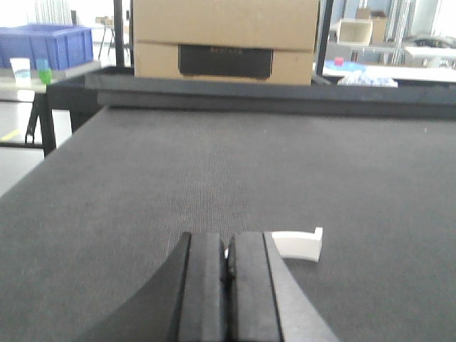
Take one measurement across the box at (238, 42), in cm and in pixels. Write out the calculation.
Actual size ≈ 44.7 cm
Endpoints: (135, 42), (314, 42)
Apparent size = 314 - 135 = 179 px
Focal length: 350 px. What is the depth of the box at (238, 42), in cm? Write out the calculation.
Distance from the camera = focal length · actual size / apparent size = 350 · 44.7 / 179 = 87.4 cm
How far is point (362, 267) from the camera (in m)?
0.357
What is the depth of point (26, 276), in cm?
33.1
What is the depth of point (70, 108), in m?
1.257
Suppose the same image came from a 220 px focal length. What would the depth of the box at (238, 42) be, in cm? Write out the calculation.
Distance from the camera = focal length · actual size / apparent size = 220 · 44.7 / 179 = 54.9 cm
